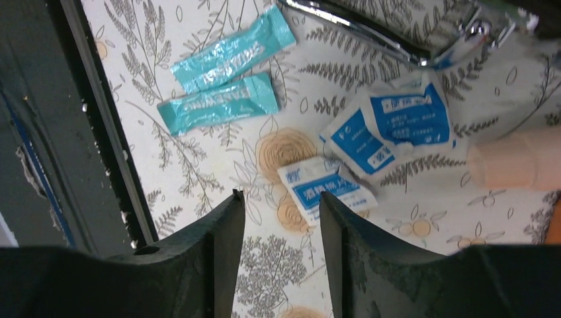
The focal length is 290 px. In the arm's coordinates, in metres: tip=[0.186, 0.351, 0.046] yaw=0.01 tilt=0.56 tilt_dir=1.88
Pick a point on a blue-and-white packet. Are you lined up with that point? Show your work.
Blue-and-white packet: at (310, 177)
Spot straight below the gripper: (293, 169)
Offset right in the image ≈ 0.011 m
Offset up in the image ≈ -0.004 m
Image right, in the arm's axes = (cos(yaw), sin(yaw)) = (cos(0.01), sin(0.01)) = (1.000, 0.010)
Image up, in the arm's axes = (-sin(yaw), cos(yaw)) = (-0.010, 1.000)
Move = offset right × image right + offset up × image up = 0.011 × (1.000, 0.010) + (-0.004) × (-0.010, 1.000) = (0.011, -0.004) m
New position = tip + move = (0.186, 0.351) + (0.011, -0.004) = (0.197, 0.347) m
Length of the move = √(0.011² + (-0.004)²) = 0.012 m
Lined up (within 0.02 m)? 0.012 < 0.02, so yes
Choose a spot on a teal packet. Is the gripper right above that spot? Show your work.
Teal packet: at (240, 51)
Spot straight below the gripper: (293, 169)
Offset right in the image ≈ -0.029 m
Offset up in the image ≈ 0.072 m
Image right, in the arm's axes = (cos(yaw), sin(yaw)) = (cos(0.01), sin(0.01)) = (1.000, 0.010)
Image up, in the arm's axes = (-sin(yaw), cos(yaw)) = (-0.010, 1.000)
Move = offset right × image right + offset up × image up = -0.029 × (1.000, 0.010) + 0.072 × (-0.010, 1.000) = (-0.030, 0.072) m
New position = tip + move = (0.186, 0.351) + (-0.030, 0.072) = (0.156, 0.423) m
Length of the move = √((-0.030)² + 0.072²) = 0.078 m
Lined up (within 0.02 m)? 0.078 ≥ 0.02, so no
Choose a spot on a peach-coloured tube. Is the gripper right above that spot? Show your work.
Peach-coloured tube: at (515, 161)
Spot straight below the gripper: (293, 169)
Offset right in the image ≈ 0.113 m
Offset up in the image ≈ 0.021 m
Image right, in the arm's axes = (cos(yaw), sin(yaw)) = (cos(0.01), sin(0.01)) = (1.000, 0.010)
Image up, in the arm's axes = (-sin(yaw), cos(yaw)) = (-0.010, 1.000)
Move = offset right × image right + offset up × image up = 0.113 × (1.000, 0.010) + 0.021 × (-0.010, 1.000) = (0.113, 0.022) m
New position = tip + move = (0.186, 0.351) + (0.113, 0.022) = (0.299, 0.373) m
Length of the move = √(0.113² + 0.022²) = 0.115 m
Lined up (within 0.02 m)? 0.115 ≥ 0.02, so no
